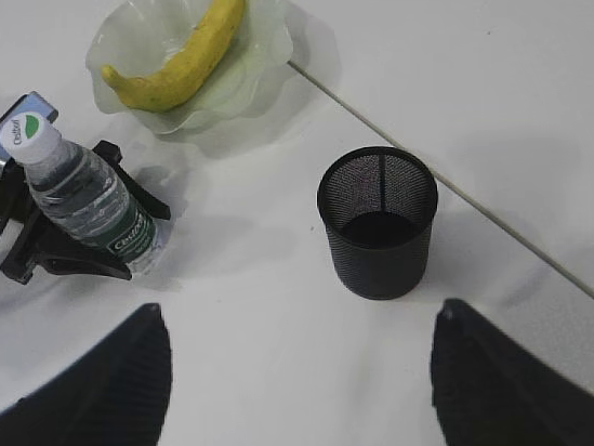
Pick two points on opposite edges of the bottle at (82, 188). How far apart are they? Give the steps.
Real size ≈ 5.9 cm
Endpoints: (56, 223), (104, 161)
Size in pixels = sqrt((104 - 56)^2 + (223 - 161)^2) = 78 px
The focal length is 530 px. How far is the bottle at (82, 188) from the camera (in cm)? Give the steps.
Depth = focal length * real size / size in pixels = 530 * 5.9 / 78 = 40.1 cm
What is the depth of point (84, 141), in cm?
58.0
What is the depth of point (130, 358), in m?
0.094
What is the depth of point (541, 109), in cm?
51.0
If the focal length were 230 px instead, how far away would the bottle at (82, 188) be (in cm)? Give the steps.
Depth = focal length * real size / size in pixels = 230 * 5.9 / 78 = 17.4 cm
